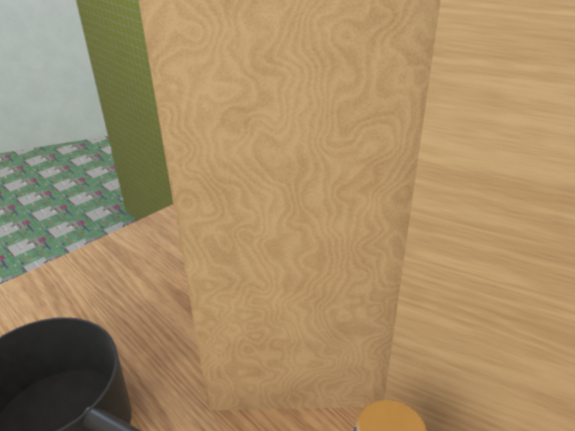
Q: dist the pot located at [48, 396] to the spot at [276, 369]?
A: Roughly 29.3 centimetres
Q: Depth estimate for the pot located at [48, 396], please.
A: Roughly 65.0 centimetres
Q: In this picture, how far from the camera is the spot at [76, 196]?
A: Roughly 258.3 centimetres
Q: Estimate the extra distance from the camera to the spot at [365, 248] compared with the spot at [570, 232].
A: Roughly 8.8 centimetres
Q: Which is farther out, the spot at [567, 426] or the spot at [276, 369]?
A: The spot at [276, 369]
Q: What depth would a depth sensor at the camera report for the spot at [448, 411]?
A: Roughly 57.9 centimetres
